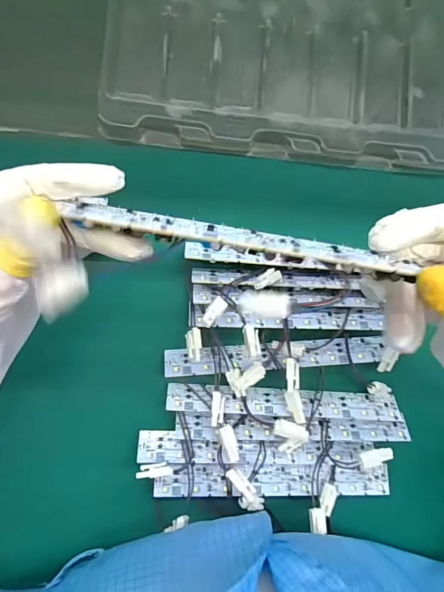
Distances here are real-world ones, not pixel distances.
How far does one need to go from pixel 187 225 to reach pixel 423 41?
326 millimetres

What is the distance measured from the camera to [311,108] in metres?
0.347

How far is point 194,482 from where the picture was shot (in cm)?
31.2

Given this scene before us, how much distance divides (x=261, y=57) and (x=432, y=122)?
16.8 cm

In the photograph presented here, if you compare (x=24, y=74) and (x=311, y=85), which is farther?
(x=24, y=74)

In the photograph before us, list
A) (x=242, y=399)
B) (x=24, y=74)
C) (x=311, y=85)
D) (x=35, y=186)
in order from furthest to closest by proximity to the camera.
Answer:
(x=24, y=74)
(x=311, y=85)
(x=242, y=399)
(x=35, y=186)

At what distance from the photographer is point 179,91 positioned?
33.9 cm

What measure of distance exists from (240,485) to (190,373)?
8.9 centimetres

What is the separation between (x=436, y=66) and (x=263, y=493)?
404 millimetres

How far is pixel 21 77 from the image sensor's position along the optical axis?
16.40 inches

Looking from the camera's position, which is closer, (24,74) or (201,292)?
(201,292)

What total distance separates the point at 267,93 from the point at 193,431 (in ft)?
0.969

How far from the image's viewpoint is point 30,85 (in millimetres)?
424

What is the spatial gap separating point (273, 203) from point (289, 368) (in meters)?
0.154

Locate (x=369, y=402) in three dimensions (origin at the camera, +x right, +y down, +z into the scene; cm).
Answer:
(12.5, 9.0, 33.2)

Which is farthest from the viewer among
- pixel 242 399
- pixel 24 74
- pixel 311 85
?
pixel 24 74

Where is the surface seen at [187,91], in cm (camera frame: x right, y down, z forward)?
(-3.0, -17.8, 34.0)

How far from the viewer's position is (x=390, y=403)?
0.332 m

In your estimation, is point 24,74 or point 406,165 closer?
point 406,165

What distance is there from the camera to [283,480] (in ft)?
1.050

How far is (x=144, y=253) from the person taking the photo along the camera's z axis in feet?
0.661

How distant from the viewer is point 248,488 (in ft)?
0.916

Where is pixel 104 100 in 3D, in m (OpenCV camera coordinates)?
(-0.095, -0.159, 0.318)
